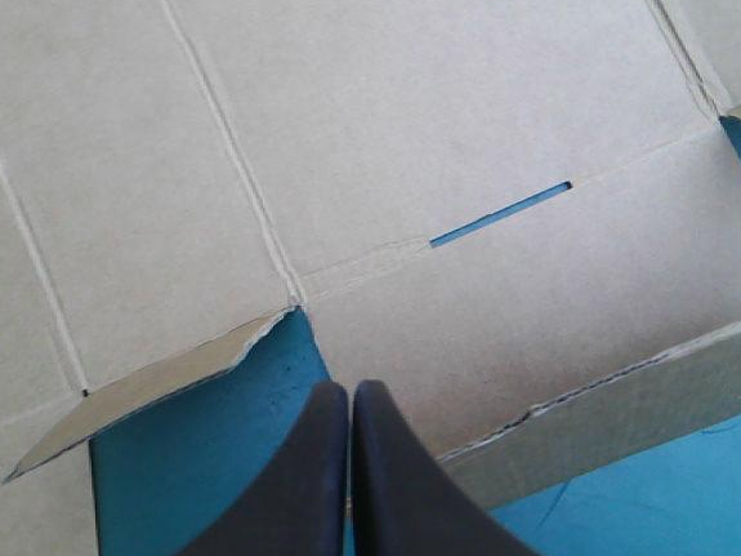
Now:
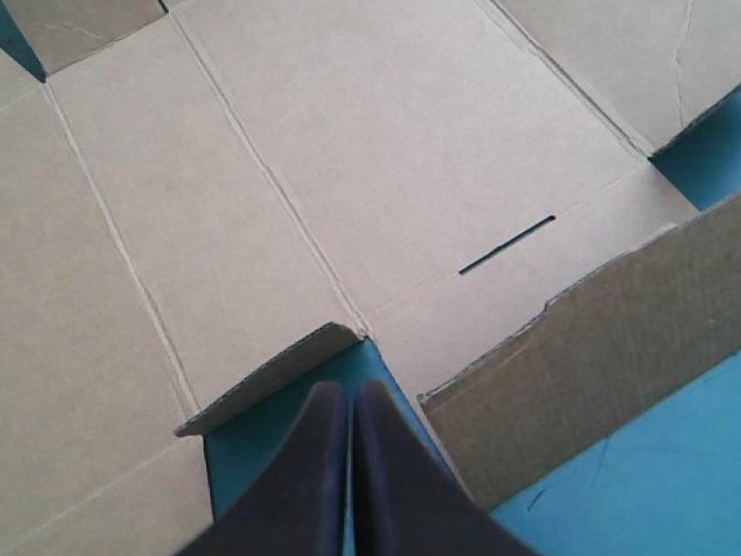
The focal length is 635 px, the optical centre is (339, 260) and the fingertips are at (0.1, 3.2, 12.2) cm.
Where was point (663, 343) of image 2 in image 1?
[670, 420]
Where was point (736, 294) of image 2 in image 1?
out of view
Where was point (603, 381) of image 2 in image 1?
[581, 453]
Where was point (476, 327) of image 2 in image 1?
[438, 318]
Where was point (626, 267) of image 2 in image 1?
[657, 372]
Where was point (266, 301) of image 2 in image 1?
[174, 238]
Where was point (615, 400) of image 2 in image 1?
[589, 460]
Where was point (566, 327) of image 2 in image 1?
[550, 428]
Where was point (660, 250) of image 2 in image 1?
[711, 354]
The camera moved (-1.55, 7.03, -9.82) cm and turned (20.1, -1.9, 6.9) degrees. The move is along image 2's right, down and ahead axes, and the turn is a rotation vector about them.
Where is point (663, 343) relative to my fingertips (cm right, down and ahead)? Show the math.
In image 1: (670, 420)
Lens distortion: small
With the camera's turn undone = (670, 420) rotated by (-20.1, 1.9, -6.9) degrees = (789, 644)
Parallax in y = 644 − 343 = 301 px
Pixels from centre = 644 − 260 = 384 px
Depth = (focal length × move down − pixels from centre × move ahead) ÷ parallax = (635 × 7.03 − 384 × (-9.82)) ÷ 301 = (4464.05 − (-3770.88)) ÷ 301 = 8234.93 ÷ 301 = 27.4 cm
Right of the camera = (x − centre x) × depth ÷ focal length = (663 − 339) × 27.4 ÷ 635 = 14.0 cm
Down from the camera = (y − centre y) × depth ÷ focal length = (343 − 260) × 27.4 ÷ 635 = 3.6 cm
From the fingertips = (right, down, depth) − fingertips = (14.0, 3.6, 27.4) − (0.1, 3.2, 12.2) = (13.9, 0.4, 15.2) cm
Would the fingertips close on that exact spot? no
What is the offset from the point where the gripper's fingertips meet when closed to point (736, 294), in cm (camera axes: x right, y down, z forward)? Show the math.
In image 1: out of view, so can't triangulate
Depth ≈ 28.4 cm
Right of the camera ≈ 17.6 cm
Down from the camera ≈ 1.5 cm
From the fingertips = (right, down, depth) − fingertips = (17.6, 1.5, 28.4) − (0.1, 3.2, 12.2) = (17.5, -1.7, 16.2) cm
Would the fingertips close on that exact spot? no
